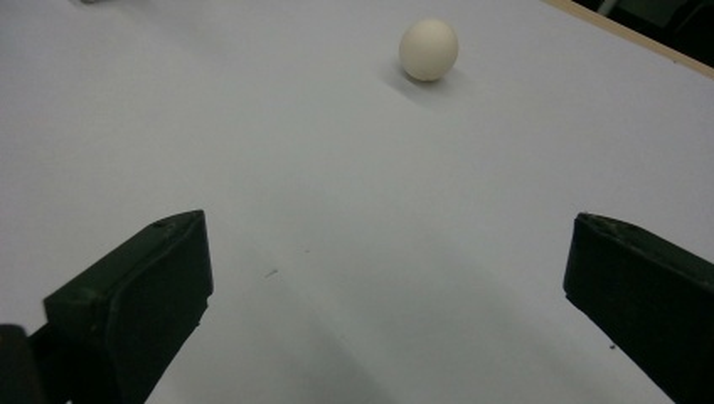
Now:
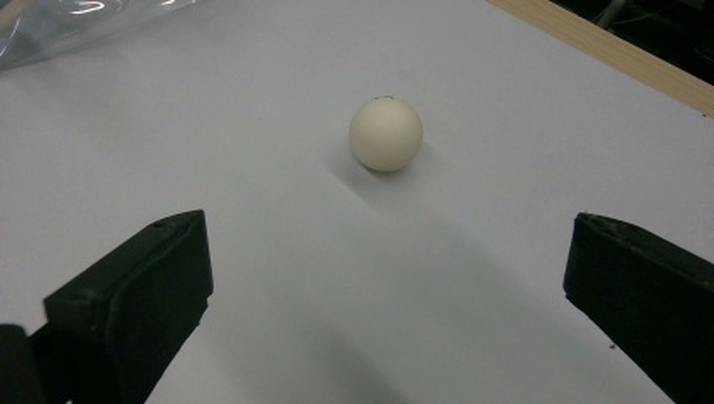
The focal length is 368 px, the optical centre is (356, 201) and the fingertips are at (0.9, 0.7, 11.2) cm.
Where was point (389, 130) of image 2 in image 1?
[433, 41]
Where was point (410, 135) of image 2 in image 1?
[448, 47]
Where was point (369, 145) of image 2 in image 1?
[417, 53]
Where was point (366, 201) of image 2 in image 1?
[410, 107]
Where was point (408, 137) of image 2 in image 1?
[447, 47]
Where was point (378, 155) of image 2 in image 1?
[423, 61]
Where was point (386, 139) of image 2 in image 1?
[431, 47]
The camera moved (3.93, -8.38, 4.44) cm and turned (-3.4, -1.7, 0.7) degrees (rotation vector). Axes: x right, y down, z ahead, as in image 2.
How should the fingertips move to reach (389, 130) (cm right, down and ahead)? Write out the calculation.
Match in image 1: (433, 41)
Lens distortion: small
With the camera's turn undone = (433, 41) rotated by (3.4, 1.7, -0.7) degrees = (445, 12)
Shift in y = 12 - 130 = -118 px
Pixels from centre = 12 - 201 = -189 px
Depth = (focal length × move down - pixels from centre × move ahead) / shift = (368 × (-8.38) - (-189) × 4.44) / (-118) = (-3083.84 - (-839.16)) / (-118) = -2244.68 / (-118) = 19.0 cm
Right of the camera = (x - centre x) × depth / focal length = (389 - 356) × 19.0 / 368 = 1.7 cm
Down from the camera = (y - centre y) × depth / focal length = (130 - 201) × 19.0 / 368 = -3.7 cm
From the fingertips = (right, down, depth) - fingertips = (1.7, -3.7, 19.0) - (0.9, 0.7, 11.2) = (0.8, -4.4, 7.8) cm
Between the fingers? no
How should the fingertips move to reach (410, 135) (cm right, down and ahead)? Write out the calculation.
Match in image 1: (448, 47)
Lens distortion: small
With the camera's turn undone = (448, 47) rotated by (3.4, 1.7, -0.7) degrees = (460, 18)
Shift in y = 18 - 135 = -117 px
Pixels from centre = 18 - 201 = -183 px
Depth = (focal length × move down - pixels from centre × move ahead) / shift = (368 × (-8.38) - (-183) × 4.44) / (-117) = (-3083.84 - (-812.52)) / (-117) = -2271.32 / (-117) = 19.4 cm
Right of the camera = (x - centre x) × depth / focal length = (410 - 356) × 19.4 / 368 = 2.8 cm
Down from the camera = (y - centre y) × depth / focal length = (135 - 201) × 19.4 / 368 = -3.5 cm
From the fingertips = (right, down, depth) - fingertips = (2.8, -3.5, 19.4) - (0.9, 0.7, 11.2) = (1.9, -4.2, 8.2) cm
Between the fingers? no
